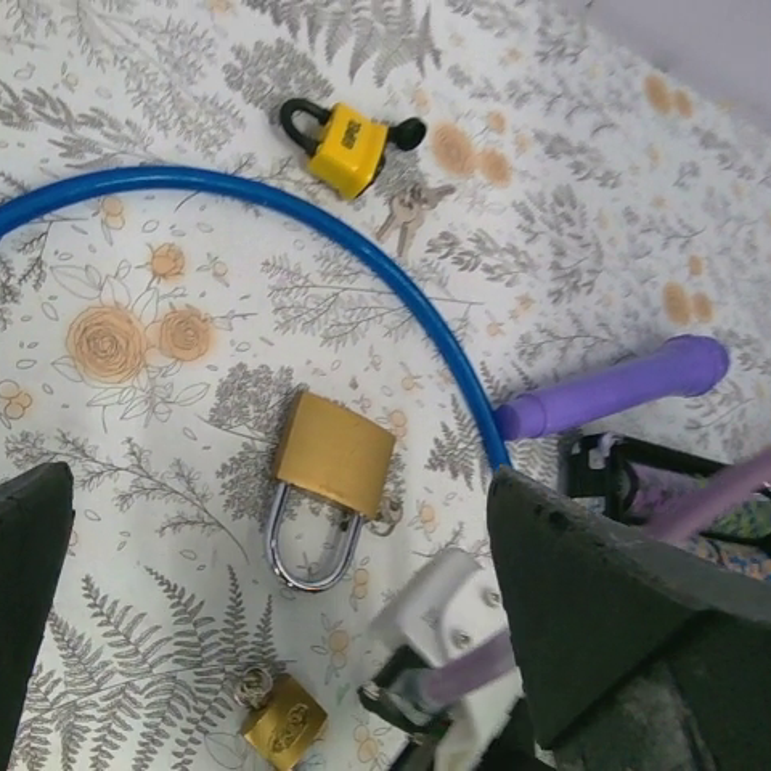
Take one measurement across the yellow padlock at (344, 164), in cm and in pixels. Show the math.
Actual size ≈ 5.0 cm
Edges: (338, 195), (355, 110)
Size in the image = √((355 - 338)² + (195 - 110)²) = 87 px
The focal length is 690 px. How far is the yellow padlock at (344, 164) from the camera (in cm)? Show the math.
Depth = focal length × actual size / size in the image = 690 × 5.0 / 87 = 39.7 cm
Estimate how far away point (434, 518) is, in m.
0.42
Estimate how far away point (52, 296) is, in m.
0.33
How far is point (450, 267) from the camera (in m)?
0.46
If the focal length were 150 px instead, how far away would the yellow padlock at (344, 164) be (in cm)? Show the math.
Depth = focal length × actual size / size in the image = 150 × 5.0 / 87 = 8.6 cm
